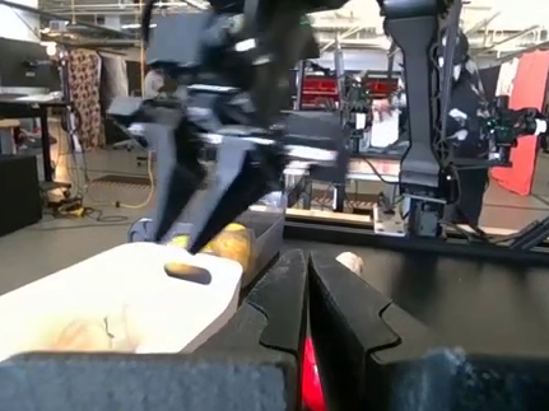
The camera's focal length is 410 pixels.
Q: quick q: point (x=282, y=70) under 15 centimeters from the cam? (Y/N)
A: N
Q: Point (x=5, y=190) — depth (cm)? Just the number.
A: 315.1
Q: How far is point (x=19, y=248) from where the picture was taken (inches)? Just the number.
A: 115.2
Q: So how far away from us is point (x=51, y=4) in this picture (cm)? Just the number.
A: 477.5
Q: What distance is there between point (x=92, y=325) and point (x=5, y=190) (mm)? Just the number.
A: 3408
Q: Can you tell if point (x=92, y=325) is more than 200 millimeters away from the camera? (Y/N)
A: Y
